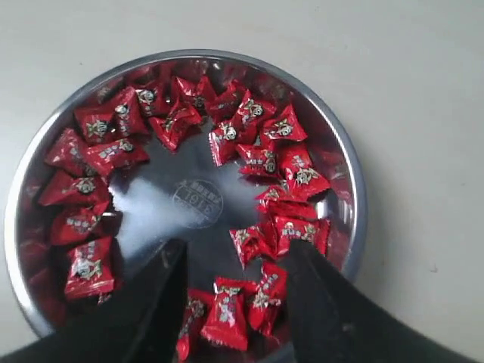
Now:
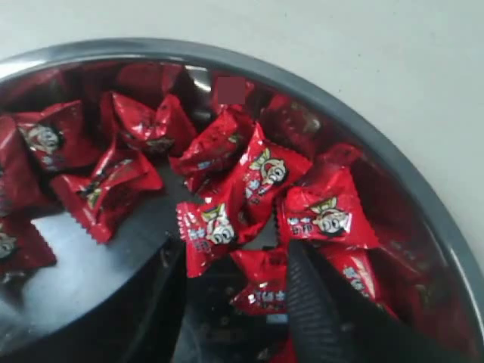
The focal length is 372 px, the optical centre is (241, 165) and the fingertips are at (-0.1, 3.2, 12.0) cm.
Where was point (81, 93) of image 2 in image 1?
[161, 77]
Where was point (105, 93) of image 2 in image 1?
[172, 76]
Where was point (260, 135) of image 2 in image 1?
[249, 93]
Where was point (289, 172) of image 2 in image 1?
[264, 111]
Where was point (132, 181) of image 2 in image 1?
[187, 118]
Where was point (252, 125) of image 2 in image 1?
[244, 90]
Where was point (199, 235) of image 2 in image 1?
[219, 138]
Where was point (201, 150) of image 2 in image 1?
[219, 100]
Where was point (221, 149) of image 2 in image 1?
[229, 99]
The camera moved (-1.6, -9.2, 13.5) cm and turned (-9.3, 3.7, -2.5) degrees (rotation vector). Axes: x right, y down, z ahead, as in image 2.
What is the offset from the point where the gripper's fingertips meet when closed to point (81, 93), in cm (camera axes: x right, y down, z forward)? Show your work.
Same point in image 1: (161, 77)
Lens distortion: small
With the camera's turn undone = (161, 77) rotated by (9.3, -3.7, 2.5) degrees = (136, 4)
Disparity in y = 4 − 93 = -89 px
Pixels from centre = 4 − 165 = -161 px
Depth = (focal length × move down − pixels from centre × move ahead) ÷ disparity = (372 × (-9.2) − (-161) × 13.5) ÷ (-89) = (-3422.4 − (-2173.5)) ÷ (-89) = -1248.9 ÷ (-89) = 14.0 cm
Right of the camera = (x − centre x) × depth ÷ focal length = (81 − 241) × 14.0 ÷ 372 = -6.0 cm
Down from the camera = (y − centre y) × depth ÷ focal length = (93 − 165) × 14.0 ÷ 372 = -2.7 cm
Offset = (right, down, depth) − fingertips = (-6.0, -2.7, 14.0) − (-0.1, 3.2, 12.0) = (-5.9, -5.9, 2.0) cm
Is that point where the fingertips would close? no
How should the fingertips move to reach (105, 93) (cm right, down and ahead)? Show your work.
Same point in image 1: (172, 76)
Lens distortion: small
With the camera's turn undone = (172, 76) rotated by (9.3, -3.7, 2.5) degrees = (148, 3)
Disparity in y = 3 − 93 = -90 px
Pixels from centre = 3 − 165 = -162 px
Depth = (focal length × move down − pixels from centre × move ahead) ÷ disparity = (372 × (-9.2) − (-162) × 13.5) ÷ (-90) = (-3422.4 − (-2187)) ÷ (-90) = -1235.4 ÷ (-90) = 13.7 cm
Right of the camera = (x − centre x) × depth ÷ focal length = (105 − 241) × 13.7 ÷ 372 = -5.0 cm
Down from the camera = (y − centre y) × depth ÷ focal length = (93 − 165) × 13.7 ÷ 372 = -2.7 cm
Offset = (right, down, depth) − fingertips = (-5.0, -2.7, 13.7) − (-0.1, 3.2, 12.0) = (-4.9, -5.9, 1.7) cm
Is that point where the fingertips would close? no
